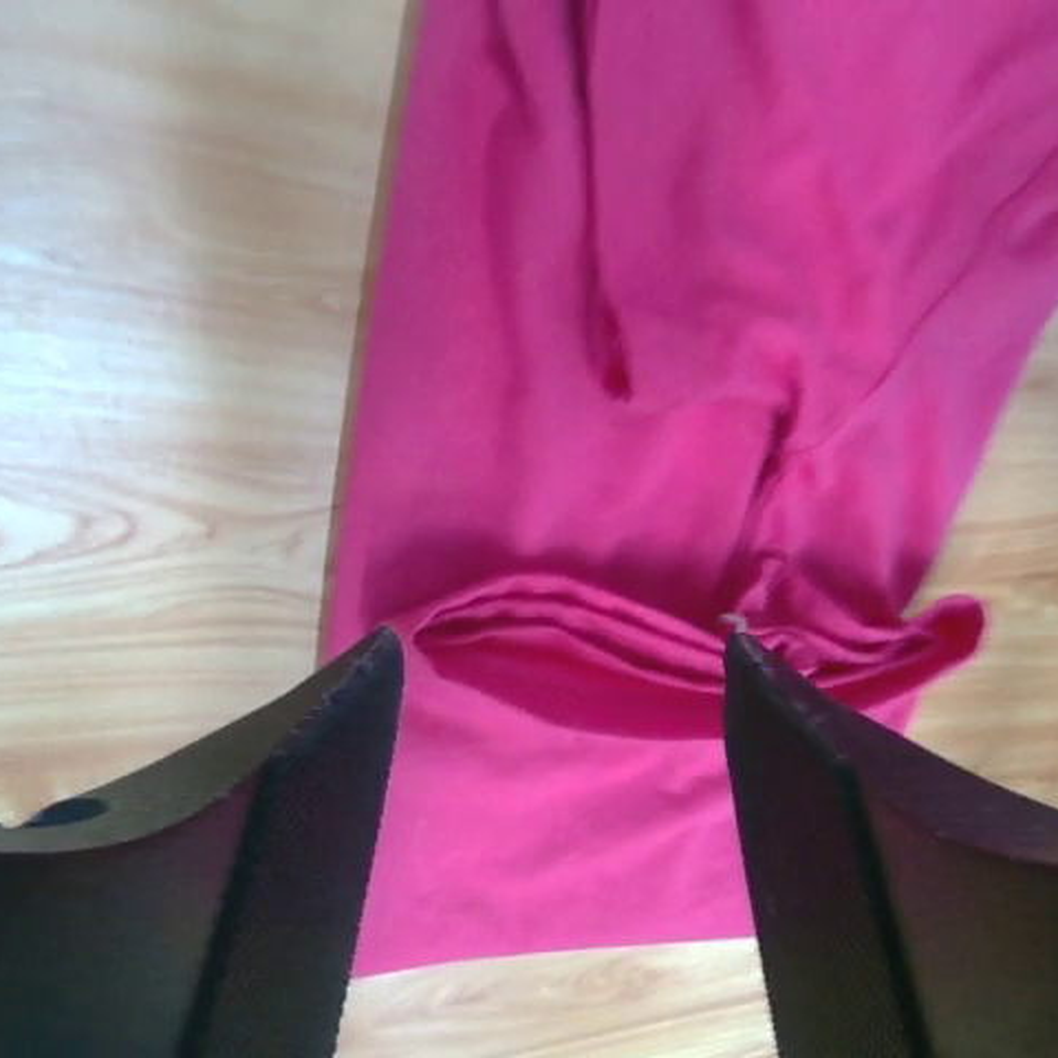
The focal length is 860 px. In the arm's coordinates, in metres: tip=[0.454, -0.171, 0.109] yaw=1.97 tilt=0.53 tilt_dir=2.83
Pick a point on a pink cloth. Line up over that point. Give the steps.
Pink cloth: at (730, 263)
Going straight down, the gripper lands at: (439, 467)
Offset right in the image ≈ 0.073 m
Offset up in the image ≈ 0.050 m
Image right, in the arm's axes = (cos(yaw), sin(yaw)) = (cos(1.97), sin(1.97)) = (-0.389, 0.921)
Image up, in the arm's axes = (-sin(yaw), cos(yaw)) = (-0.921, -0.389)
Move = offset right × image right + offset up × image up = 0.073 × (-0.389, 0.921) + 0.050 × (-0.921, -0.389) = (-0.074, 0.048) m
Goal = tip + move = (0.454, -0.171) + (-0.074, 0.048) = (0.380, -0.123) m
Distance to move = √((-0.074)² + 0.048²) = 0.088 m
Lined up before moving (within 0.02 m)? 0.088 ≥ 0.02, so no
